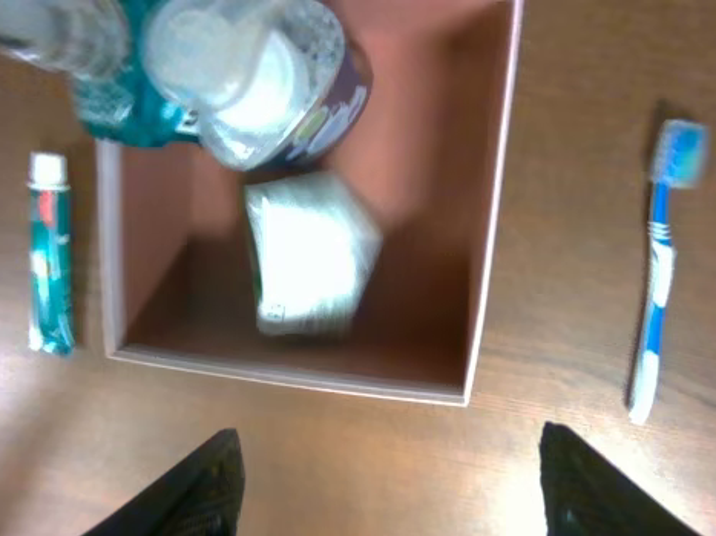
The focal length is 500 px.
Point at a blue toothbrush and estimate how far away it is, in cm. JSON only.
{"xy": [681, 147], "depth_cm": 28.5}
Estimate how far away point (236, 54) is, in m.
0.170
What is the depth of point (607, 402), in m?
0.332
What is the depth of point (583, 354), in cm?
32.8
